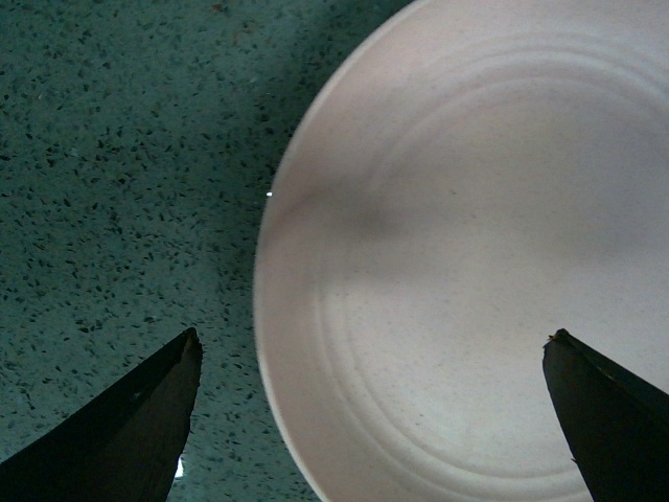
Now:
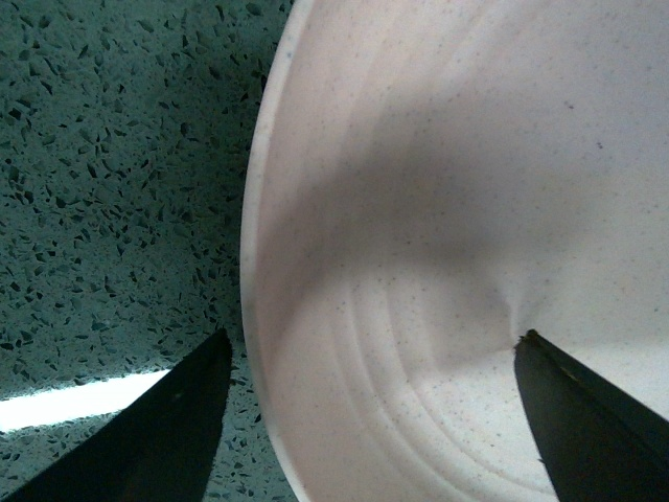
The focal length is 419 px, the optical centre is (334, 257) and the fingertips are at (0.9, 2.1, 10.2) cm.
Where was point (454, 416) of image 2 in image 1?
[388, 398]
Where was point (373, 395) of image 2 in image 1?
[332, 376]
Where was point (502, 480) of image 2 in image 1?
[425, 453]
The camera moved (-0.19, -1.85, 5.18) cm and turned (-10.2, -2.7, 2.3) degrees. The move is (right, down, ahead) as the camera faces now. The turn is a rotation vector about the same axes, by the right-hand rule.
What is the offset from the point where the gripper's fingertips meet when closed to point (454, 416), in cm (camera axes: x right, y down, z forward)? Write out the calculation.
In image 1: (388, 398)
Lens distortion: small
Corrected for the turn = (388, 398) rotated by (10.2, 2.7, -2.3) degrees = (410, 317)
Parallax in y = 317 - 416 = -99 px
Pixels from centre = 317 - 257 = 60 px
Depth = (focal length × move down - pixels from centre × move ahead) / parallax = (419 × (-1.85) - 60 × 5.18) / (-99) = (-775.15 - 310.8) / (-99) = -1085.95 / (-99) = 11.0 cm
Right of the camera = (x - centre x) × depth / focal length = (454 - 334) × 11.0 / 419 = 3.2 cm
Down from the camera = (y - centre y) × depth / focal length = (416 - 257) × 11.0 / 419 = 4.2 cm
Offset = (right, down, depth) - fingertips = (3.2, 4.2, 11.0) - (0.9, 2.1, 10.2) = (2.3, 2.1, 0.8) cm
If I closed now, would that point be between the fingertips? no
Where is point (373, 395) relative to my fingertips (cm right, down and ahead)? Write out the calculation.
In image 1: (332, 376)
Lens distortion: small
Corrected for the turn = (332, 376) rotated by (10.2, 2.7, -2.3) degrees = (355, 298)
Parallax in y = 298 - 395 = -97 px
Pixels from centre = 298 - 257 = 41 px
Depth = (focal length × move down - pixels from centre × move ahead) / parallax = (419 × (-1.85) - 41 × 5.18) / (-97) = (-775.15 - 212.38) / (-97) = -987.53 / (-97) = 10.2 cm
Right of the camera = (x - centre x) × depth / focal length = (373 - 334) × 10.2 / 419 = 0.9 cm
Down from the camera = (y - centre y) × depth / focal length = (395 - 257) × 10.2 / 419 = 3.4 cm
Offset = (right, down, depth) - fingertips = (0.9, 3.4, 10.2) - (0.9, 2.1, 10.2) = (0.0, 1.3, 0.0) cm
If I closed now, would that point be between the fingertips? maybe
